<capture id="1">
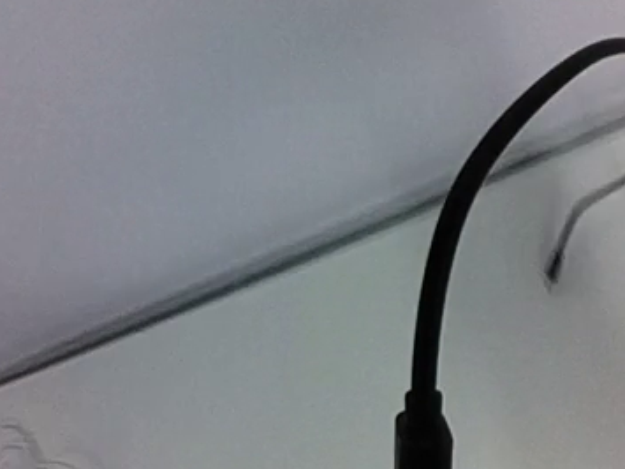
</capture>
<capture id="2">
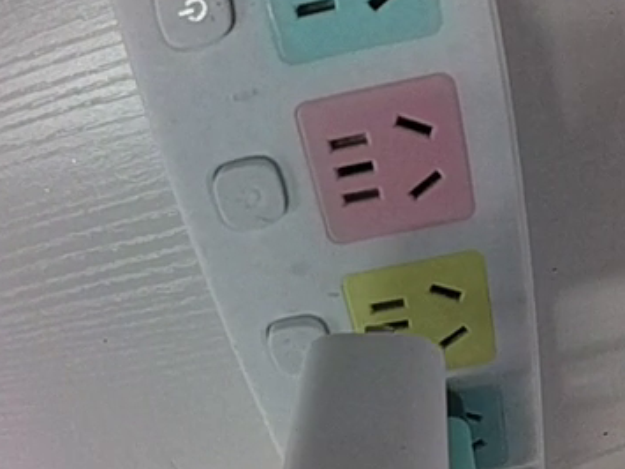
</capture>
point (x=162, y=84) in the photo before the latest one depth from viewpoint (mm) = 336
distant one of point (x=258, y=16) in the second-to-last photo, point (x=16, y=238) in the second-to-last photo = point (x=16, y=238) in the second-to-last photo
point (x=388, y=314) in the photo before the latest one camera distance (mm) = 401
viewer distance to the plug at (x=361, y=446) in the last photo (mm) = 89
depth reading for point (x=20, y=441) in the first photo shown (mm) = 518
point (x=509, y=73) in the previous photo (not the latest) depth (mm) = 388
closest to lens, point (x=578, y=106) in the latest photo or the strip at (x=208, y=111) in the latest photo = strip at (x=208, y=111) in the latest photo
